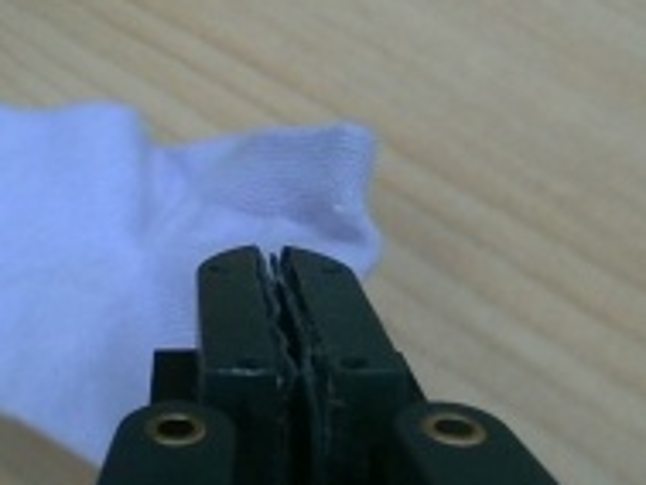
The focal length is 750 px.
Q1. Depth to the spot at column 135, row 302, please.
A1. Close to 12.9 cm.

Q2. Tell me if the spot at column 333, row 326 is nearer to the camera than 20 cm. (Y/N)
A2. Y

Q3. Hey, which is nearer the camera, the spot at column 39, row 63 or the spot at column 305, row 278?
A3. Looks like the spot at column 305, row 278.

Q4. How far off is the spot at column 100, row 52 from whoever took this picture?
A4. 19.5 cm or so.

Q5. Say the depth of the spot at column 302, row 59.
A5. Estimated at 19.5 cm.

